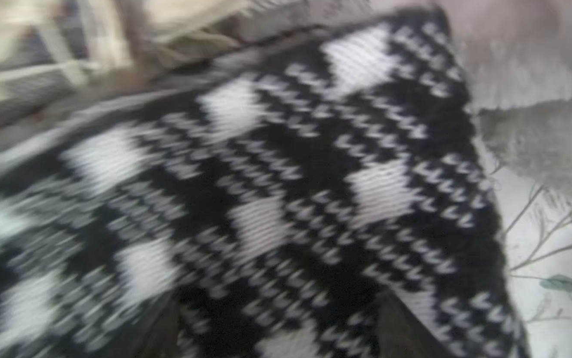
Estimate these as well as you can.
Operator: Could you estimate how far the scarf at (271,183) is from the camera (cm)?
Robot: 10.2 centimetres
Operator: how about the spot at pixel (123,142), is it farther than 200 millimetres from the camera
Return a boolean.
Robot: false
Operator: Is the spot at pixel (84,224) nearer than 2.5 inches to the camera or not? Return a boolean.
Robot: false
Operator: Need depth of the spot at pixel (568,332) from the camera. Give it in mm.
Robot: 153 millimetres
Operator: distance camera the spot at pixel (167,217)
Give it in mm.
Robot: 102 millimetres
